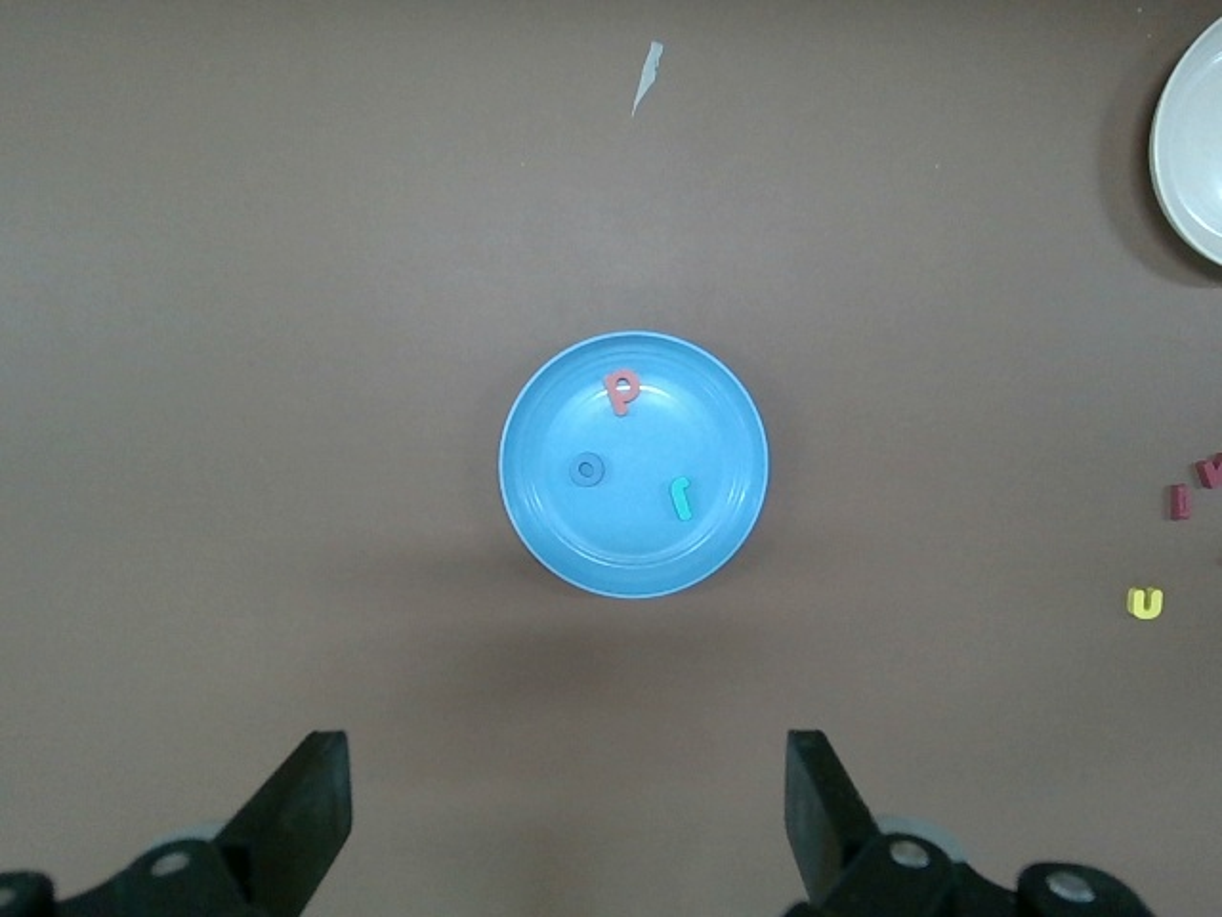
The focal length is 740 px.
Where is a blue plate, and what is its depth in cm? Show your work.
Pixel: (634, 444)
Edges: (633, 331), (633, 597)
Size in the image = 597 - 331 = 266 px
Physical size: about 19.6 cm
Depth = focal length * physical size / size in the image = 740 * 19.6 / 266 = 54.5 cm
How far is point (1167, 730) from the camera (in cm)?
60.0
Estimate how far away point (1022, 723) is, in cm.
59.7
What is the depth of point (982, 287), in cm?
55.8
